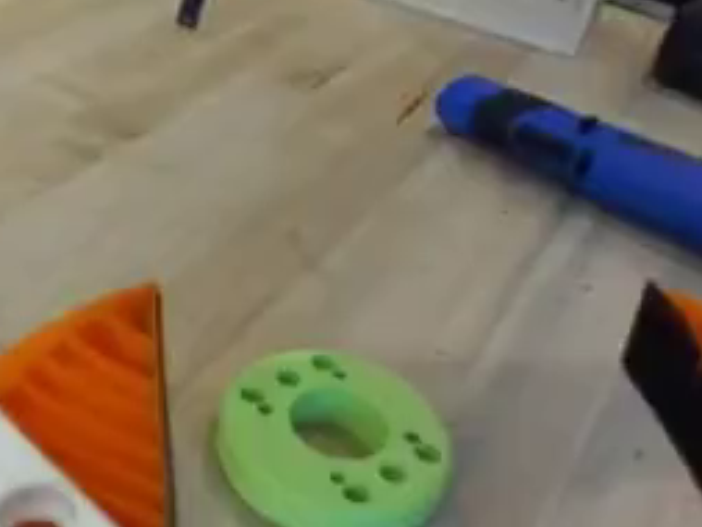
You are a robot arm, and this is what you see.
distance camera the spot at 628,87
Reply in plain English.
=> Its depth is about 78.1 cm.
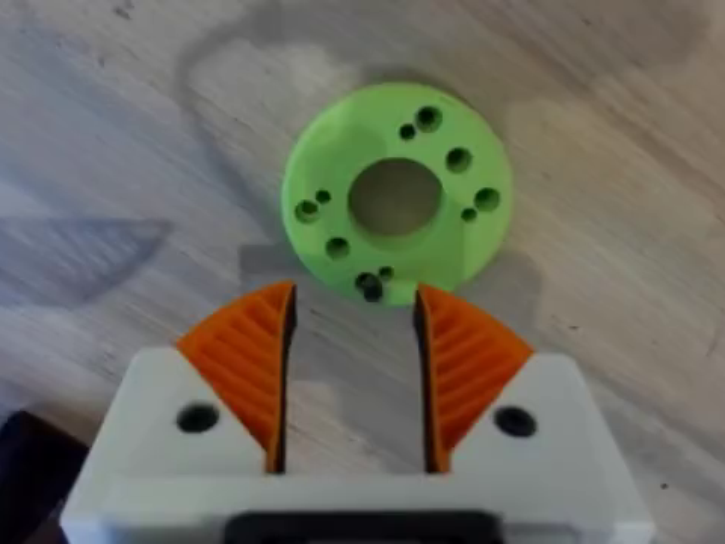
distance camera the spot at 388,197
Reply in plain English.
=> Its depth is about 22.8 cm.
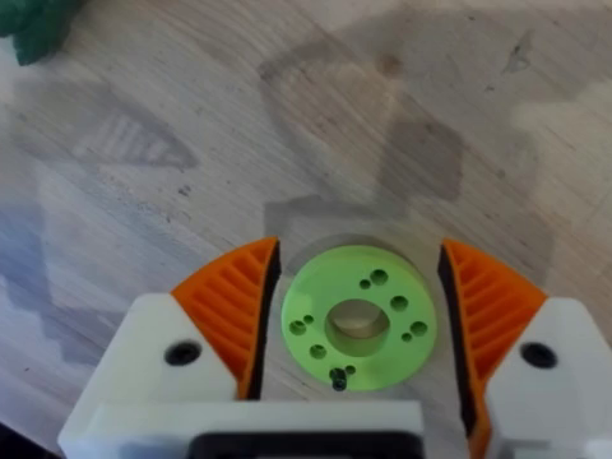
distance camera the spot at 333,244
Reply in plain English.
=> Its depth is about 27.2 cm.
